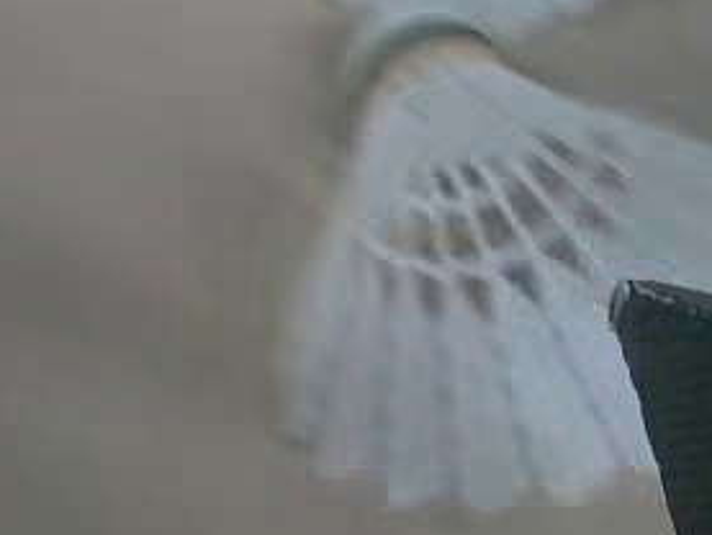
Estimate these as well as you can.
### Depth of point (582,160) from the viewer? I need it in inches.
6.0 in

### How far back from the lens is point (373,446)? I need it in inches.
5.1 in

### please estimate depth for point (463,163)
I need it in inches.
6.2 in

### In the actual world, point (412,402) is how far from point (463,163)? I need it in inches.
1.6 in

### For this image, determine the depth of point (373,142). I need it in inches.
6.4 in

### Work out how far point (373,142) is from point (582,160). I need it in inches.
1.3 in

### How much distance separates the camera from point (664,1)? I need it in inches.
7.6 in

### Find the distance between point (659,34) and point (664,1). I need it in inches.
0.4 in

